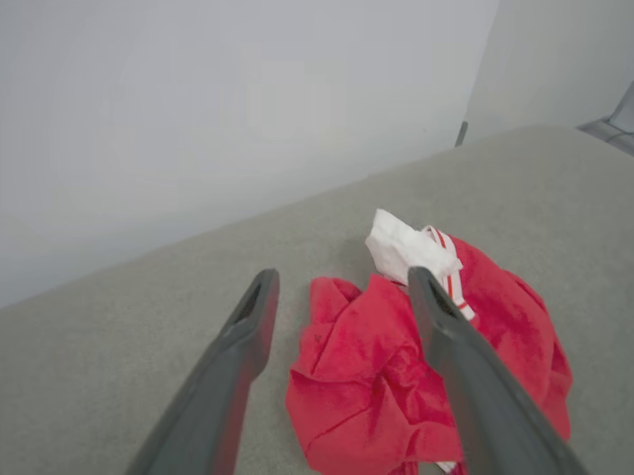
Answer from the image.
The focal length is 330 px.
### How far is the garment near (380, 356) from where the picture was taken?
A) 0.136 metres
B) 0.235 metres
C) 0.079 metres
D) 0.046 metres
B)

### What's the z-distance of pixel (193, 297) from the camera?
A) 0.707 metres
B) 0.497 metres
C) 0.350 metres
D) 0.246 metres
C)

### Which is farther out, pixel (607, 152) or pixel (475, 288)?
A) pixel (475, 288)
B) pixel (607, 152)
B)

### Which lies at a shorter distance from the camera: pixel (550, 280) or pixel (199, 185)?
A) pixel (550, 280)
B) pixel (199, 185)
A)

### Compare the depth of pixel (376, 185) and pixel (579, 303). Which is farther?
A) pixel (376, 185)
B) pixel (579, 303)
A)

